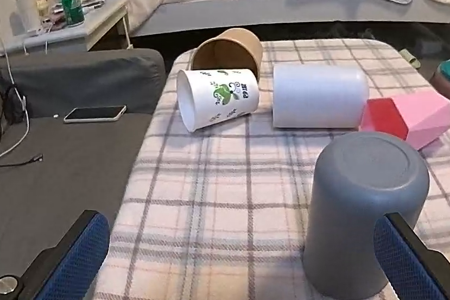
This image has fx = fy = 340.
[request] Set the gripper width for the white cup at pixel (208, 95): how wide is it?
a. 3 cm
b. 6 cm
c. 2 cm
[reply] b
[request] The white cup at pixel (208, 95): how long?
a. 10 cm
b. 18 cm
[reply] a
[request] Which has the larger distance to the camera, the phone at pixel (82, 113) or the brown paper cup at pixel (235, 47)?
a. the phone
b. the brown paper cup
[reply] a
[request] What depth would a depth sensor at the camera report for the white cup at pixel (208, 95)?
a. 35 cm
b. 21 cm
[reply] a
